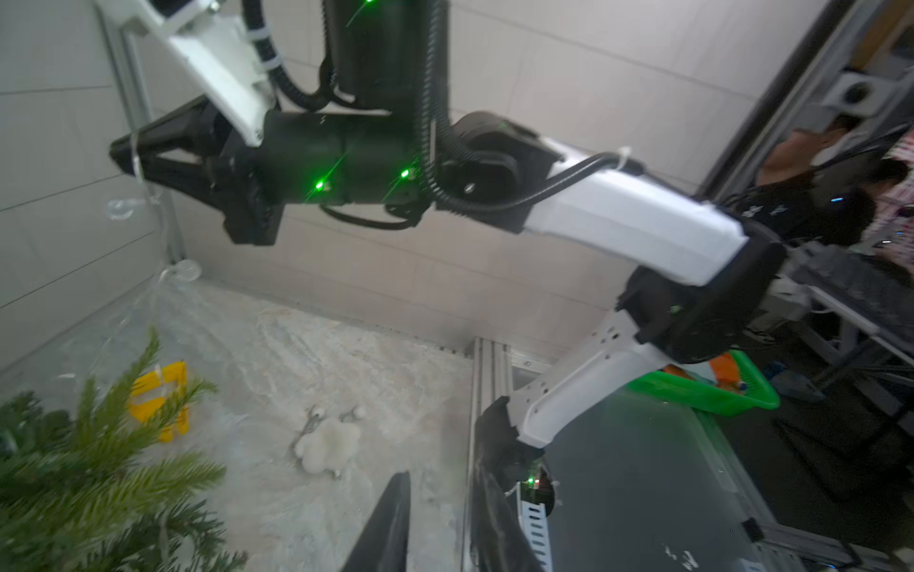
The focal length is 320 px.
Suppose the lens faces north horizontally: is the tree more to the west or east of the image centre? west
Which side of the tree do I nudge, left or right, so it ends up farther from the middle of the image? right
